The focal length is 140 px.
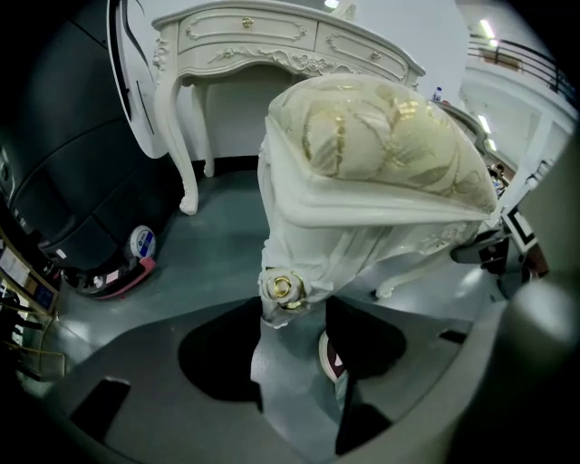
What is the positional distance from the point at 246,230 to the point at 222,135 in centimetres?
39.0

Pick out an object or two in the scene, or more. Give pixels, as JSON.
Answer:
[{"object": "table", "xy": [271, 45]}]

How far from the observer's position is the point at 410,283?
44.3 centimetres

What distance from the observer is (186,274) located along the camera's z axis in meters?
0.355

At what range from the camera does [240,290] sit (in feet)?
1.197

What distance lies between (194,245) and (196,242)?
0.038 ft

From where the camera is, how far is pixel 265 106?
37.1 cm

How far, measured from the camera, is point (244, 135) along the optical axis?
0.454 m

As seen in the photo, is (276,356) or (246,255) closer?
(276,356)

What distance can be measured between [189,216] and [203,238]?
0.471ft

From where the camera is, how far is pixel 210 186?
59.5cm

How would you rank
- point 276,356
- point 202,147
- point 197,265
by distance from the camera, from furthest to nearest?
point 202,147 → point 197,265 → point 276,356

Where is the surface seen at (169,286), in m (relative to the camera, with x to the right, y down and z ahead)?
(-0.374, 0.168, 0.319)

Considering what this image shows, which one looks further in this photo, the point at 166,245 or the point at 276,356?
the point at 166,245

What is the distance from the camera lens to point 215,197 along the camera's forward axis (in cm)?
56.3

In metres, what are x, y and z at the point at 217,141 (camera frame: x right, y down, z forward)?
(-0.296, -0.364, 0.454)

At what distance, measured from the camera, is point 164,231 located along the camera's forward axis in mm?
419

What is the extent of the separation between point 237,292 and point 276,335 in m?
0.162
